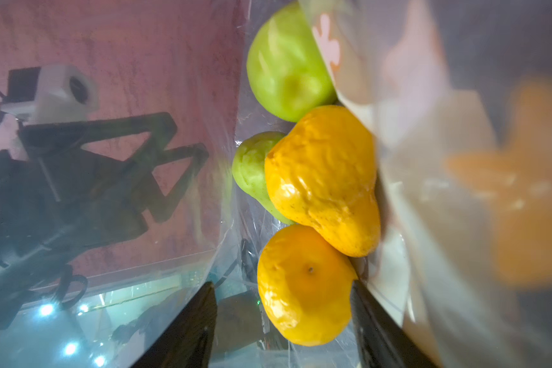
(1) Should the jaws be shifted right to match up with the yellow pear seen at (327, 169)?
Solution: yes
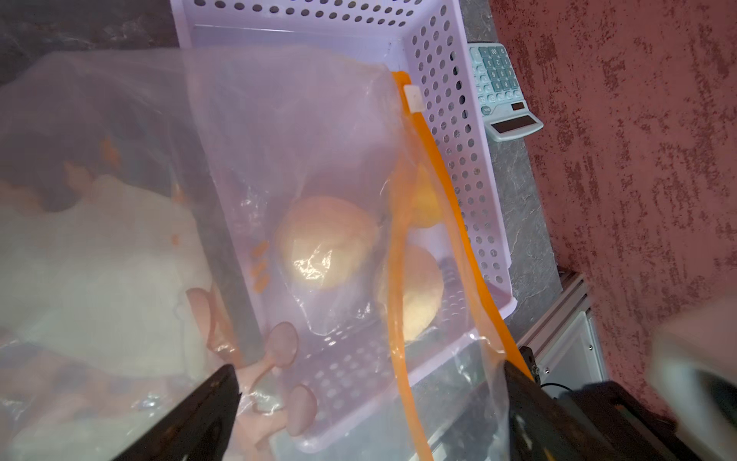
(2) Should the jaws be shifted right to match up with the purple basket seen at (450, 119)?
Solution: yes
